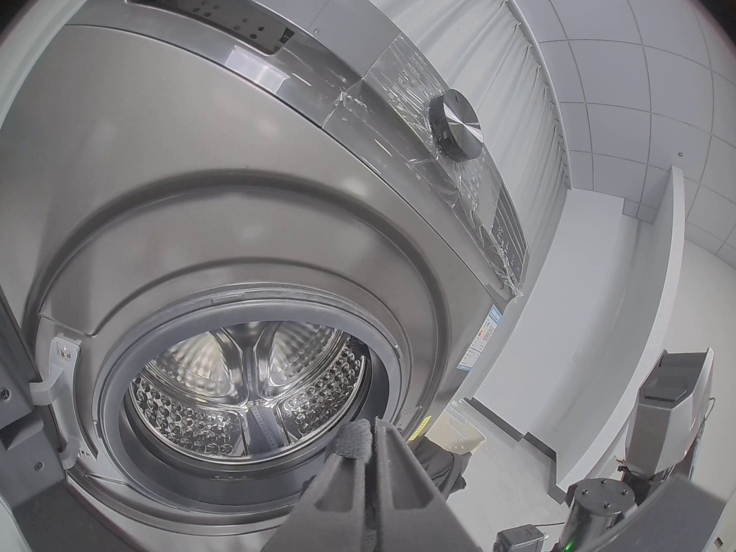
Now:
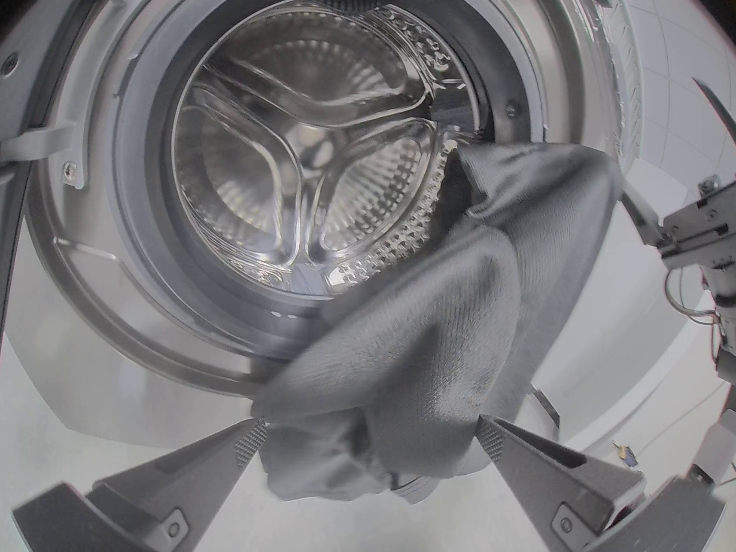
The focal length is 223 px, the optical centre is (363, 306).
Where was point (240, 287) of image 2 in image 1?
[201, 468]
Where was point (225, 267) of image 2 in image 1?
[188, 457]
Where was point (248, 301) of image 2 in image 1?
[209, 477]
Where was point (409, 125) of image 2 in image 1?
hidden
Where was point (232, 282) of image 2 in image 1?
[195, 467]
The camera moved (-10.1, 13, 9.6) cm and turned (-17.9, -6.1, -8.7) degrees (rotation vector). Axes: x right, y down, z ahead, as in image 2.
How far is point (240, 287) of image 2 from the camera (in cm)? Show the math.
Same point in image 1: (201, 468)
Lens distortion: too large to triangulate
Depth ≈ 20.8 cm
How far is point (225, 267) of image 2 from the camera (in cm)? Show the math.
Same point in image 1: (188, 457)
Lens distortion: too large to triangulate
Depth ≈ 19.8 cm
